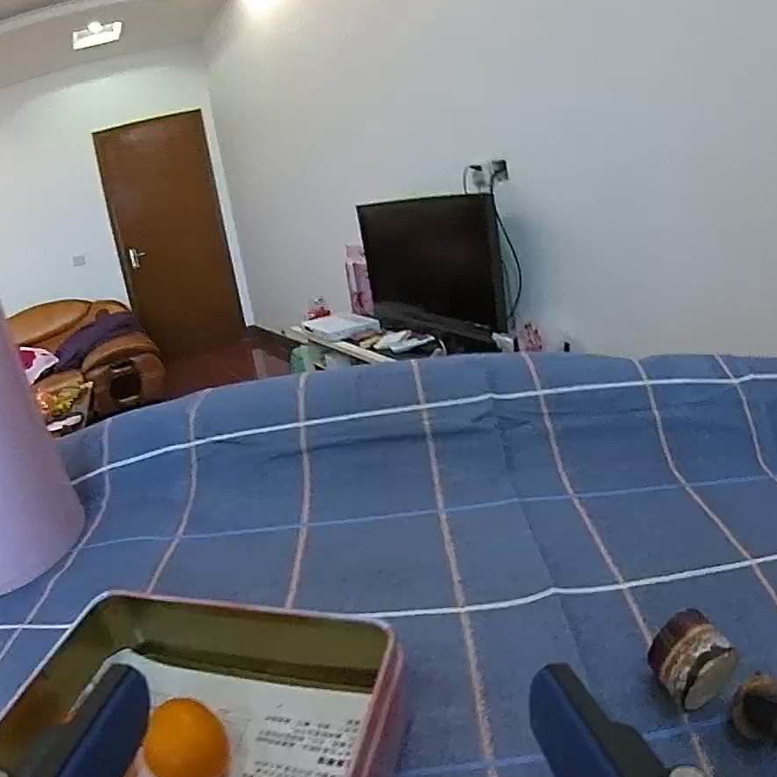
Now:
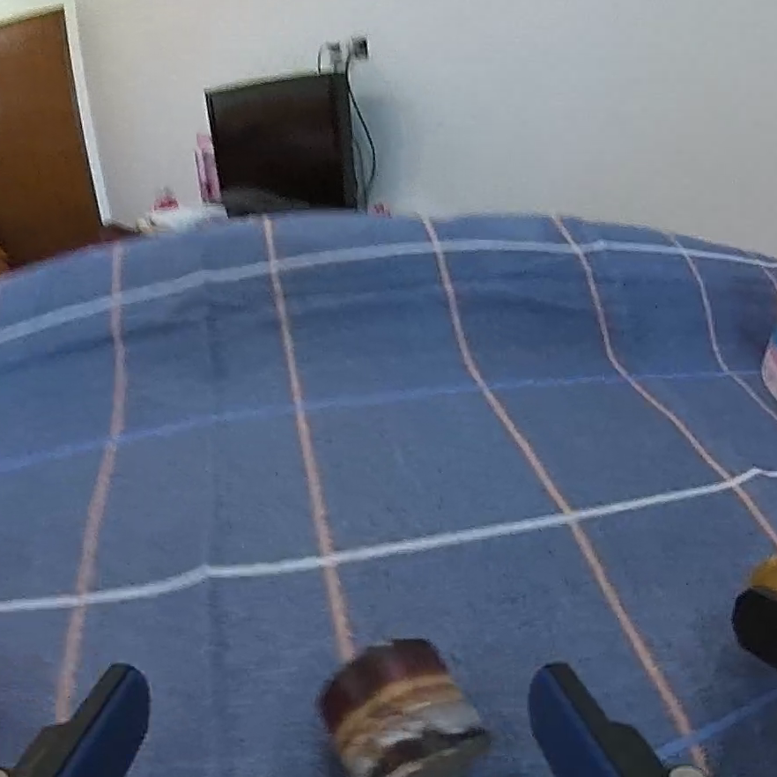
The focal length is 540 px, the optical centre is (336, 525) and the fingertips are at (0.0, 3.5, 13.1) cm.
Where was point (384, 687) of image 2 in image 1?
[688, 630]
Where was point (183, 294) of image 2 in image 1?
[477, 408]
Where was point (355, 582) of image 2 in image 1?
[641, 598]
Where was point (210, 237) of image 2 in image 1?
[489, 365]
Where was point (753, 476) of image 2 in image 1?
out of view
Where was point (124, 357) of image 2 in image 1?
[434, 450]
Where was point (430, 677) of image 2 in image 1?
[706, 625]
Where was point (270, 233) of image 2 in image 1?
[532, 368]
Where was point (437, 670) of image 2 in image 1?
[708, 622]
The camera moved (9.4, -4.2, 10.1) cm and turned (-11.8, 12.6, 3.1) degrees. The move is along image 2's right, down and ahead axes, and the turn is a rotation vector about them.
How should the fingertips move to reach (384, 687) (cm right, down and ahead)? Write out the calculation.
Match in image 1: (688, 630)
Lens distortion: too large to triangulate
Estimated depth ≈ 11.4 cm
Right of the camera ≈ 1.1 cm
Down from the camera ≈ 3.6 cm
Offset = (right, down, depth) - fingertips = (1.1, 3.6, 11.4) - (0.0, 3.5, 13.1) = (1.1, 0.1, -1.7) cm
Would the fingertips close on that exact spot? yes
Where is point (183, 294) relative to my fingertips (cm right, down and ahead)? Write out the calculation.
Match in image 1: (477, 408)
Lens distortion: too large to triangulate
Estimated depth ≈ 25.8 cm
Right of the camera ≈ -8.0 cm
Down from the camera ≈ -12.1 cm
Offset = (right, down, depth) - fingertips = (-8.0, -12.1, 25.8) - (0.0, 3.5, 13.1) = (-8.0, -15.6, 12.7) cm
Would the fingertips close on that exact spot? no
